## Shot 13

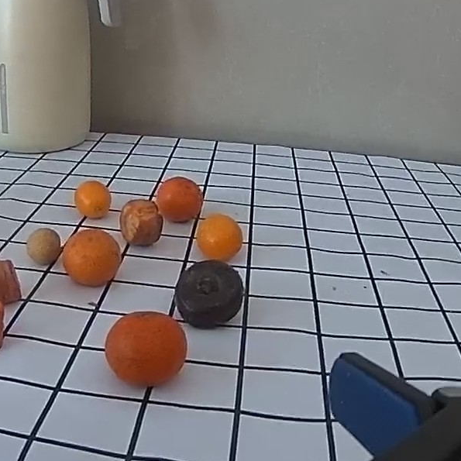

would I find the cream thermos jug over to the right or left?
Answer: left
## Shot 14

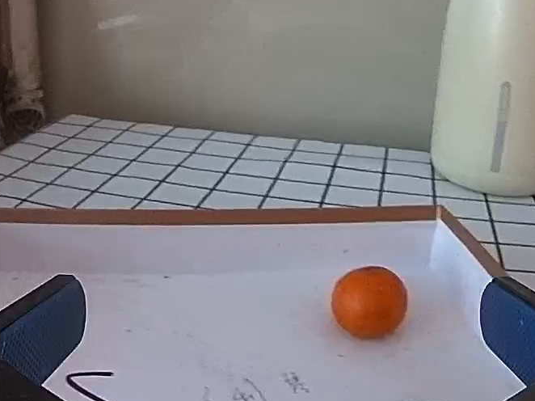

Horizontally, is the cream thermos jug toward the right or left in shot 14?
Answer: right
